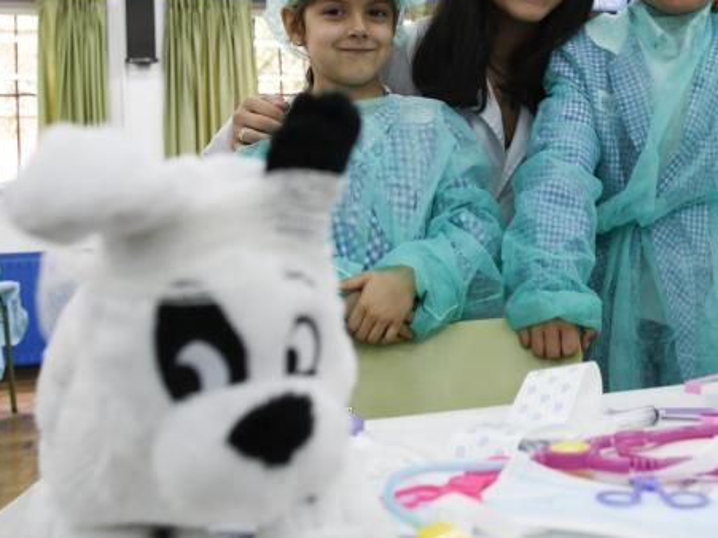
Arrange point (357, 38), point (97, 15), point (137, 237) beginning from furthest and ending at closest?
point (97, 15) > point (357, 38) > point (137, 237)

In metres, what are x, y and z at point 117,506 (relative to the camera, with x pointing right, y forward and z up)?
(-0.12, 0.45, -0.12)

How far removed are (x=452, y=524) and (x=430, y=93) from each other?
3.23ft

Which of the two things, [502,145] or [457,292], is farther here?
[502,145]

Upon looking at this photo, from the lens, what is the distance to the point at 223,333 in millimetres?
404

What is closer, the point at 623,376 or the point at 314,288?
the point at 314,288

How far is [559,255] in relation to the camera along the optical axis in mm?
1126

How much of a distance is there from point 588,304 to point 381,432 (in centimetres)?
37

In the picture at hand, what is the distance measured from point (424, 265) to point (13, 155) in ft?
16.3

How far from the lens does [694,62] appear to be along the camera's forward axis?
1.23 m

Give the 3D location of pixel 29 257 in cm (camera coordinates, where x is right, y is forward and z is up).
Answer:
(-192, 539, 8)

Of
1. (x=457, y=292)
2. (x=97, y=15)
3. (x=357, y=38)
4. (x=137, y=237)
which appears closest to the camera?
(x=137, y=237)

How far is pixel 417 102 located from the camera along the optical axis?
128 cm

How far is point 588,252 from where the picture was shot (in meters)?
1.15

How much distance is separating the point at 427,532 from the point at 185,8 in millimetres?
5313

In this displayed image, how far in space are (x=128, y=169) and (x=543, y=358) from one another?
0.84 meters

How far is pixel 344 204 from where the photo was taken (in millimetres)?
1211

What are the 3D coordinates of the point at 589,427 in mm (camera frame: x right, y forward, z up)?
(219, 787, -150)

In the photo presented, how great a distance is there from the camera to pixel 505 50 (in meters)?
1.45

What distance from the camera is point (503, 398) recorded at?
1.13m

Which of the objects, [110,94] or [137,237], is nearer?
[137,237]

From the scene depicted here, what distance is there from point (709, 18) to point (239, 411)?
1.16 metres

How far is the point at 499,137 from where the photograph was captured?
4.57 feet
